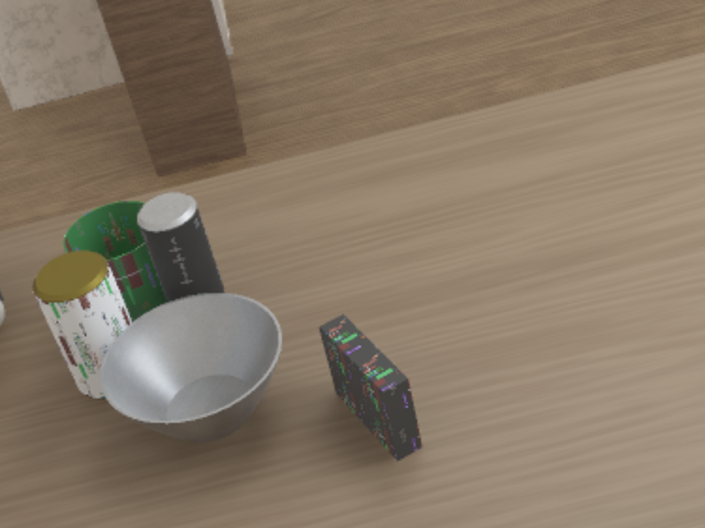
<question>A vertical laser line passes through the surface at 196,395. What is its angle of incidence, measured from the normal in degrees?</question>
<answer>Roughly 0°.</answer>
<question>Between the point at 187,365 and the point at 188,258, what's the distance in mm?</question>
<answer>Roughly 94 millimetres.</answer>
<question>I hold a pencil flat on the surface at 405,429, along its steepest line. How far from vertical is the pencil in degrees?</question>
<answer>Roughly 0°.</answer>
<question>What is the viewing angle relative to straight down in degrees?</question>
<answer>Roughly 52°.</answer>
